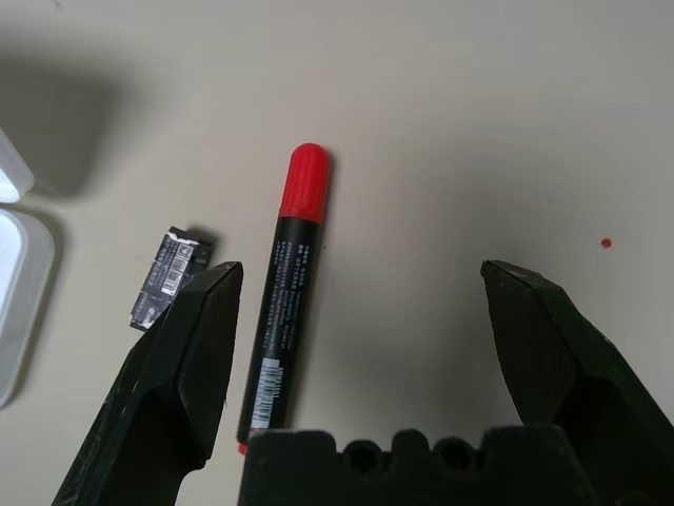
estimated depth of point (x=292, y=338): 16.0 cm
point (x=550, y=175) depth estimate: 17.2 cm
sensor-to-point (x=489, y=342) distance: 16.7 cm
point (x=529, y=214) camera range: 17.0 cm
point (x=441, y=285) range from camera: 17.0 cm
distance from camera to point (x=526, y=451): 6.0 cm
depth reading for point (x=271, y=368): 15.6 cm
